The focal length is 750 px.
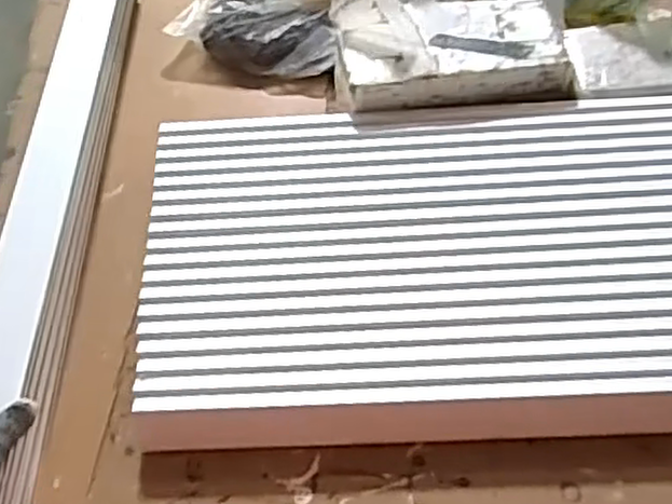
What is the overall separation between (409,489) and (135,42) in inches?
22.97

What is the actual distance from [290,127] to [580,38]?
0.325 m

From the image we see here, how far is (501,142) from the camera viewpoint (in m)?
0.766

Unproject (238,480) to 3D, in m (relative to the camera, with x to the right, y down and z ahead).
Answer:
(-0.080, 0.179, 0.643)

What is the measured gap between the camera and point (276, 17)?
83.3 cm

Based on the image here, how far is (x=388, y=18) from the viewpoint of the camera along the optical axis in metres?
0.723

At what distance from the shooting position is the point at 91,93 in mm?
737

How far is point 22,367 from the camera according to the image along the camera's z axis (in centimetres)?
61.0

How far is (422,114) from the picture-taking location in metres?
0.750

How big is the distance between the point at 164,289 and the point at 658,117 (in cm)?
51.8

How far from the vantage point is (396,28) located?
72.5 centimetres

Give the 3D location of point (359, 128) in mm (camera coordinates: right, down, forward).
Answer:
(23, -127, 745)

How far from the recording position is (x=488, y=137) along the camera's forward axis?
76.2cm

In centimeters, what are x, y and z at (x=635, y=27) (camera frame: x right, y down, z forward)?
(31.9, -24.3, 78.4)

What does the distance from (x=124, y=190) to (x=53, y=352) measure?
7.73 inches

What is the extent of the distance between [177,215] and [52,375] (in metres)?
0.176

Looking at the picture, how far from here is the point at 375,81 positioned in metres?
0.727

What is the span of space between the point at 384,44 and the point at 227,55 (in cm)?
21.0
